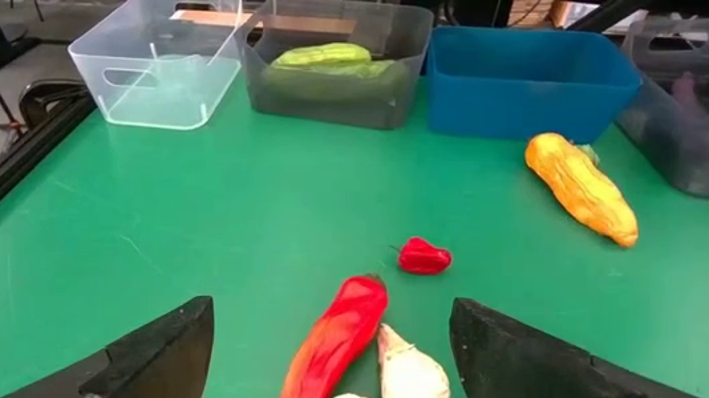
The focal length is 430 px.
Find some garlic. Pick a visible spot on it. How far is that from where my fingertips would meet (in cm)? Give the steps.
Where the fingertips would meet: pixel (333, 318), depth: about 11.0 cm
Garlic: pixel (414, 380), depth: about 23.4 cm
Ahead = object depth - fingertip depth = 23.4 - 11.0 = 12.4 cm
Right of the fingertips: about 5.6 cm
Down from the fingertips: about 5.6 cm
Distance = sqrt(ahead^2 + right^2 + down^2) = sqrt(12.4^2 + 5.6^2 + 5.6^2) = 14.7 cm
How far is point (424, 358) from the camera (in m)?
0.244
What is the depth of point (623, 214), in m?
0.335
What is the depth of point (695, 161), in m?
0.365
